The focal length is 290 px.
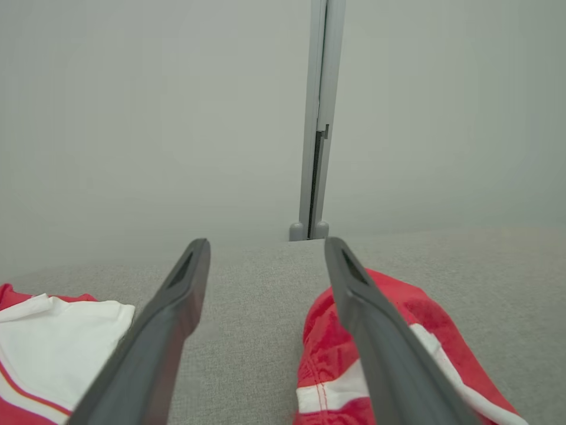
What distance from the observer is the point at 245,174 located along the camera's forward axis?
731 mm

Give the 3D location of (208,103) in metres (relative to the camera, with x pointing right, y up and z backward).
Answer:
(-0.165, 0.241, -0.647)

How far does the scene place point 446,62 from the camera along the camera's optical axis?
0.70m

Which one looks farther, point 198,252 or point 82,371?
point 82,371

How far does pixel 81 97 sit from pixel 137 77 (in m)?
0.12

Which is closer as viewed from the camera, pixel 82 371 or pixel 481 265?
pixel 82 371

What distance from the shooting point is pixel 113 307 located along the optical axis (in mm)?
303

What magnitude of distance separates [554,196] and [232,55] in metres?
1.08

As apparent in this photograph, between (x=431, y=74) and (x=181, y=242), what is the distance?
2.483 feet

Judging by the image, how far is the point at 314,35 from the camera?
63.1 cm

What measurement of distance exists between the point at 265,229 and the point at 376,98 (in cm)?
43.4

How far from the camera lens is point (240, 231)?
2.613 ft

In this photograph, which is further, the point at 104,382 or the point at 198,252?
the point at 198,252

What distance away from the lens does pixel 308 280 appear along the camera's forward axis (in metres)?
0.38

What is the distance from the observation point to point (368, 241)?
0.49 metres

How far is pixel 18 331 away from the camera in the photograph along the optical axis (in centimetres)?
25.3

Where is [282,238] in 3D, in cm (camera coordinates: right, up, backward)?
(-0.2, -7.5, -83.4)

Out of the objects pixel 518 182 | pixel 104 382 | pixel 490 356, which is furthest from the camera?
pixel 518 182

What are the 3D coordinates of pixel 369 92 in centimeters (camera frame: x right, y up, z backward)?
(20.4, 28.4, -70.0)

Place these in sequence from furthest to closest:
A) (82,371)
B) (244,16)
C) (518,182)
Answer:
(518,182), (244,16), (82,371)

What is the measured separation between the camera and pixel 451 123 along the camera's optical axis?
0.77 metres

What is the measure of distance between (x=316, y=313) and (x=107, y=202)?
0.65 meters

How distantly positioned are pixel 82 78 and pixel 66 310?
0.51 metres
